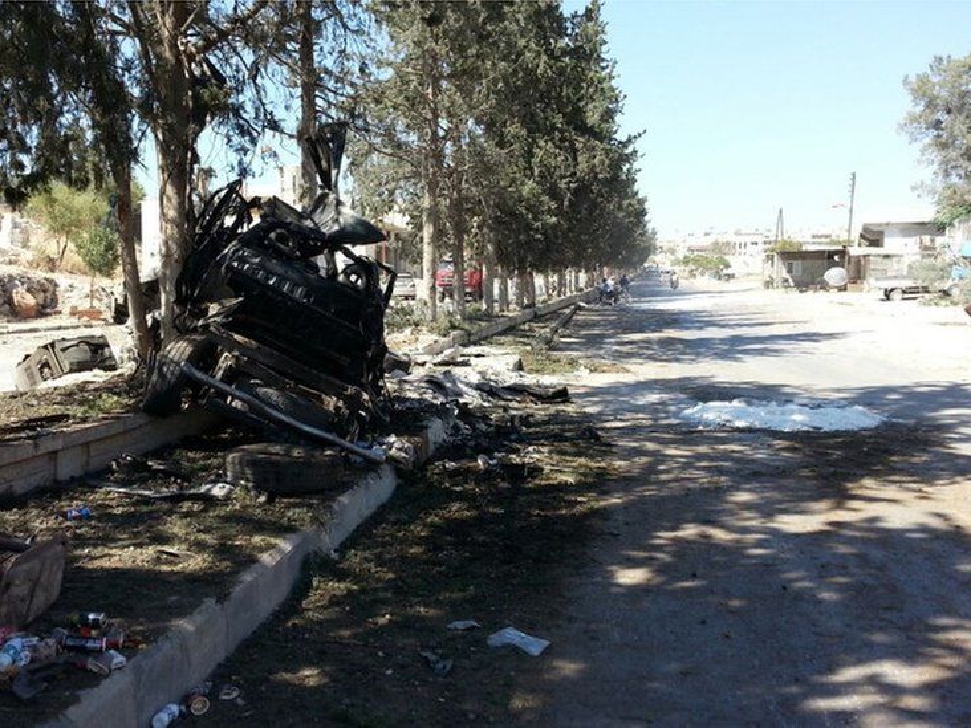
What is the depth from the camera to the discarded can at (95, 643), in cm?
369.7
